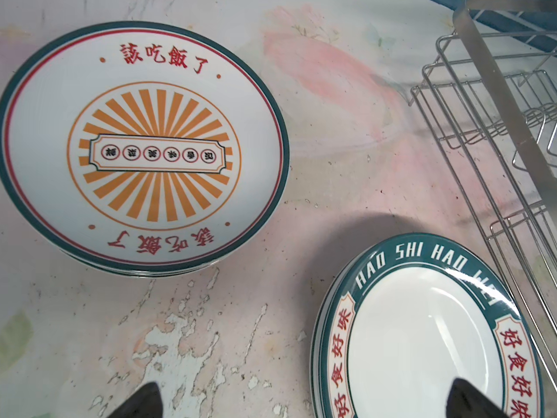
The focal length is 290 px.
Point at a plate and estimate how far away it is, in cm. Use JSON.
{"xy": [141, 141], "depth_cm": 21.0}
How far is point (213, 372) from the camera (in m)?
0.21
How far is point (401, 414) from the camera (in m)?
0.24
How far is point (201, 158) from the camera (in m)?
0.22
